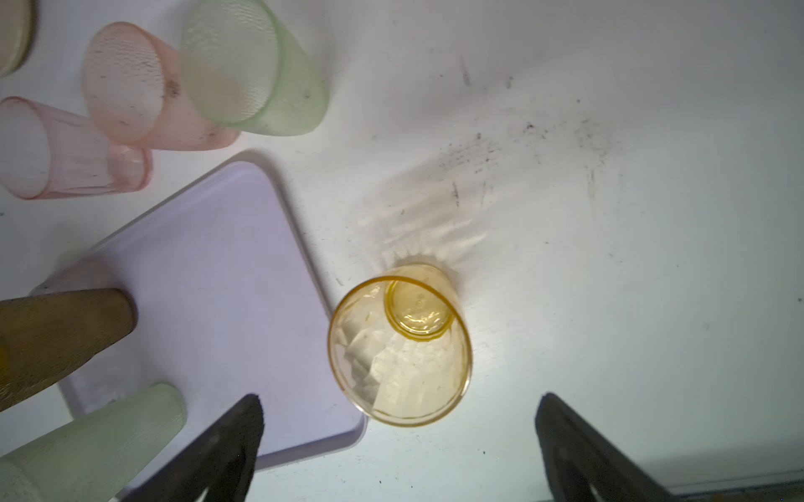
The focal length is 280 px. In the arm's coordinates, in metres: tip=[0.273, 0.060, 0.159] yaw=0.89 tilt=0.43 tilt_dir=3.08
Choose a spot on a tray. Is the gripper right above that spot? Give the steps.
Tray: at (207, 262)
Going straight down, the gripper lands at: (447, 292)
Gap right in the picture ≈ -0.240 m
Gap up in the picture ≈ 0.015 m
Picture right, in the arm's axes = (cos(yaw), sin(yaw)) = (cos(0.89), sin(0.89)) = (0.629, 0.777)
Picture up, in the arm's axes = (-sin(yaw), cos(yaw)) = (-0.777, 0.629)
Move = gap right × picture right + gap up × picture up = -0.240 × (0.629, 0.777) + 0.015 × (-0.777, 0.629) = (-0.163, -0.177) m
Target = tip + move = (0.273, 0.060) + (-0.163, -0.177) = (0.110, -0.117) m
Length of the move = √((-0.163)² + (-0.177)²) = 0.241 m
Lined up (within 0.02 m)? 0.241 ≥ 0.02, so no
